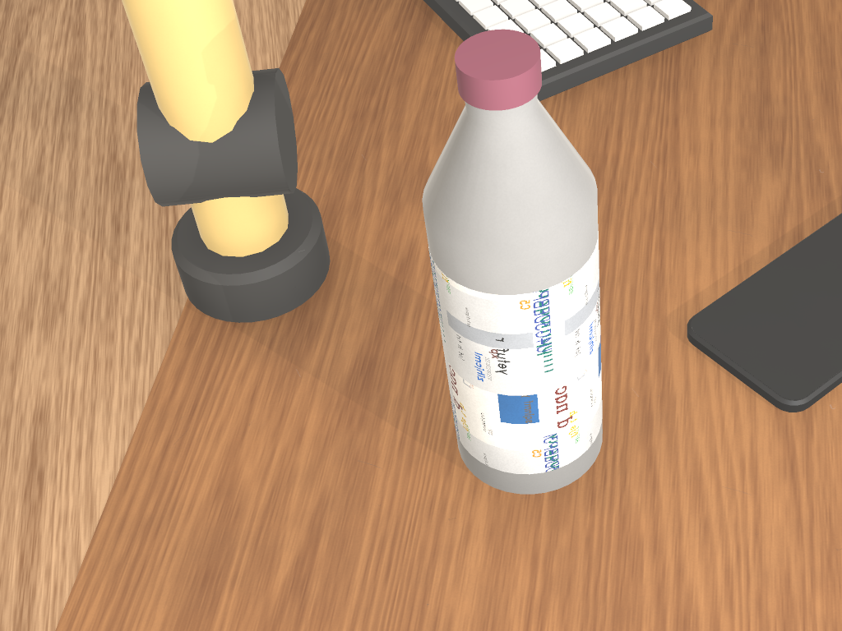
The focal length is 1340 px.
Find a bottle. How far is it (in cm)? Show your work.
Location: (516, 275)
Endpoints: (431, 264), (598, 259)
Apparent size = sqrt((598 - 431)**2 + (264 - 259)**2) = 167 px
True size ~ 6.5 cm
Distance from the camera = focal length * true size / apparent size = 1340 * 6.5 / 167 = 52.2 cm
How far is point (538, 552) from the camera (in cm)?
57.7
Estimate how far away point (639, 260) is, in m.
0.69
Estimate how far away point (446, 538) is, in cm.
58.7
